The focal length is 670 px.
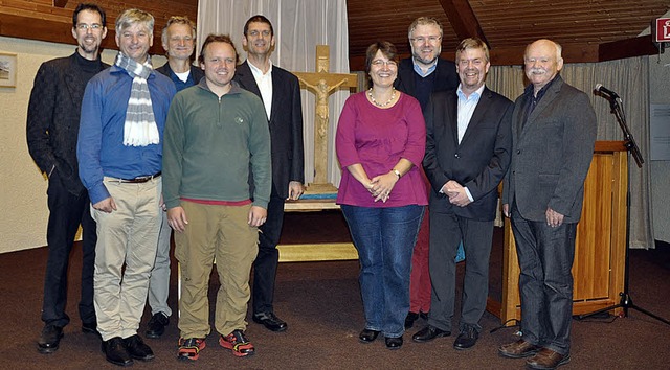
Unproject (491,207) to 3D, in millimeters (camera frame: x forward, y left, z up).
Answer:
(3227, -757, -109)

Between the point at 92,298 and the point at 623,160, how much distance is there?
3.01 meters

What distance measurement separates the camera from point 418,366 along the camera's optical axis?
10.1 feet

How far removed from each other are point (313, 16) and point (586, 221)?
3073 millimetres

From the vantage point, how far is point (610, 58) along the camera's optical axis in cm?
661

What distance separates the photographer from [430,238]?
3.36 meters

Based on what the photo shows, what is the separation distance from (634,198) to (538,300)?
394 cm

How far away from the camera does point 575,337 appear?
3.52m

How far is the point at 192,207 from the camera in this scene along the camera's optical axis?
2.98 meters

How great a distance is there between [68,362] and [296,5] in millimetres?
3706

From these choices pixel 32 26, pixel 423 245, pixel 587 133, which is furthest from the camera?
pixel 32 26

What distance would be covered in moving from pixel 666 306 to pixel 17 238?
5268mm

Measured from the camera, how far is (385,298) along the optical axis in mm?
3283

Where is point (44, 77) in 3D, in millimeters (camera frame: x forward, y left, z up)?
(3098, 1349, 498)

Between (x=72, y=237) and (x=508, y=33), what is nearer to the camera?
(x=72, y=237)

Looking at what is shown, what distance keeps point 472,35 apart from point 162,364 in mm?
5129

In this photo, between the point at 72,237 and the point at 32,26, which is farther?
the point at 32,26

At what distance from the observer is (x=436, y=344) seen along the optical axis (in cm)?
337

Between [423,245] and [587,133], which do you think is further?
[423,245]

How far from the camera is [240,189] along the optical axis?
3.03 meters

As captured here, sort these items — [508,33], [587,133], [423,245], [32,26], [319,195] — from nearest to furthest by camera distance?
[587,133], [423,245], [319,195], [32,26], [508,33]

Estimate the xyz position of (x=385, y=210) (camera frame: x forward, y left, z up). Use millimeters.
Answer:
(3156, -240, -121)

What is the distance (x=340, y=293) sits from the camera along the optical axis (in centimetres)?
455
